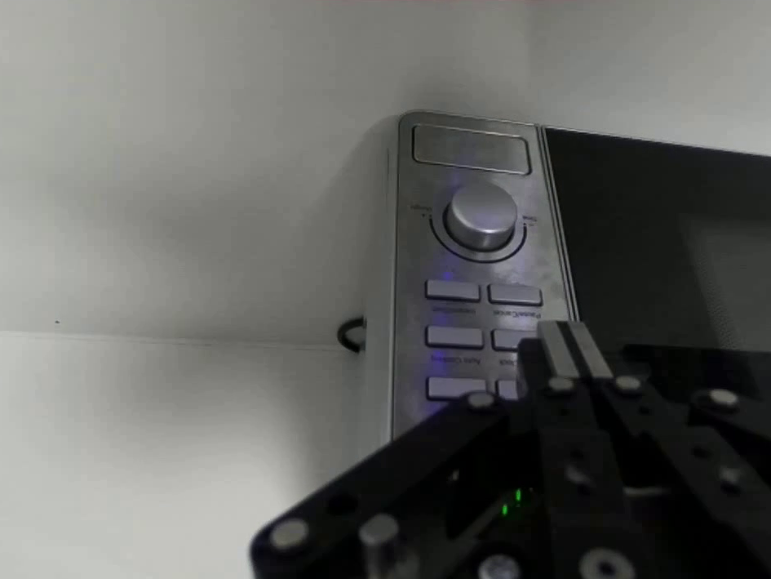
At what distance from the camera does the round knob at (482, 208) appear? 245 millimetres
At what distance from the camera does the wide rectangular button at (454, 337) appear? 220 millimetres
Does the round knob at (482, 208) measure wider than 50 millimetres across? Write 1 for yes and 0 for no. 0
